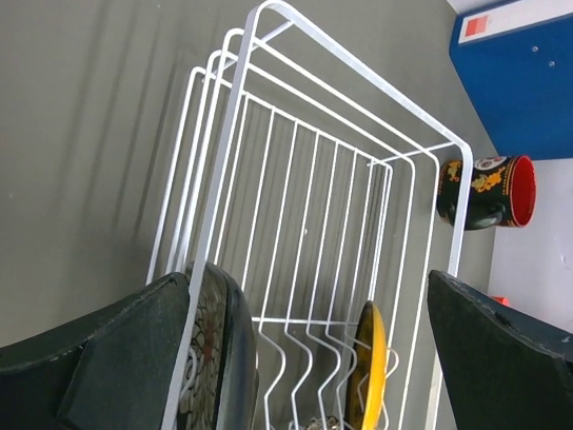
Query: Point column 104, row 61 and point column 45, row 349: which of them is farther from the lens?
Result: Point column 104, row 61
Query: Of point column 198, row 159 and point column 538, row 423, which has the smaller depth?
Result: Point column 538, row 423
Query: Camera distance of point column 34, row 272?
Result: 27.1 cm
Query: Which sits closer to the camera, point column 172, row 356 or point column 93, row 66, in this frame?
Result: Point column 172, row 356
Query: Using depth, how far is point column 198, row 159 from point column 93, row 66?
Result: 10.0 cm
